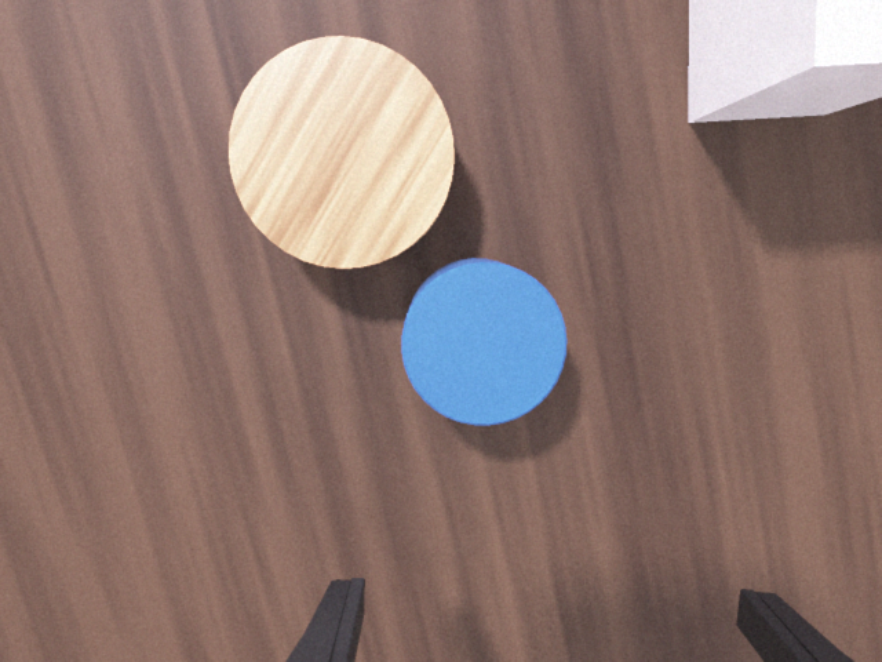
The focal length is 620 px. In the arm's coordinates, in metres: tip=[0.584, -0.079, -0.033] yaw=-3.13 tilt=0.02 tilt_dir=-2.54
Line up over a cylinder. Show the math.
Cylinder: pixel (483, 342)
Spot straight below the gripper: (509, 472)
Gap right in the image ≈ -0.011 m
Gap up in the image ≈ 0.040 m
Image right, in the arm's axes = (cos(yaw), sin(yaw)) = (cos(-3.13), sin(-3.13)) = (-1.000, -0.012)
Image up, in the arm's axes = (-sin(yaw), cos(yaw)) = (0.012, -1.000)
Move = gap right * image right + gap up * image up = -0.011 * (-1.000, -0.012) + 0.040 * (0.012, -1.000) = (0.011, -0.040) m
New position = tip + move = (0.584, -0.079) + (0.011, -0.040) = (0.595, -0.119) m
Distance to move = sqrt(0.011^2 + (-0.040)^2) = 0.041 m
Lined up before the move (within 0.02 m)? 0.041 >= 0.02, so no
